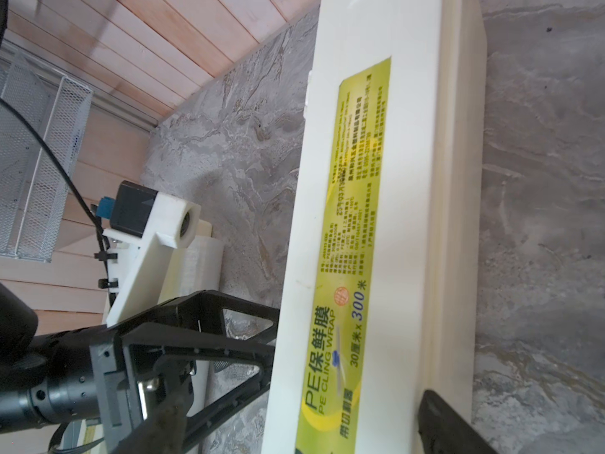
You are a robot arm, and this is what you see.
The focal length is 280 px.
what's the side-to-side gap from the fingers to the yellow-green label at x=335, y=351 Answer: 1.3 centimeters right
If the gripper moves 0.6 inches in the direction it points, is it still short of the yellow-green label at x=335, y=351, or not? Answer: Yes
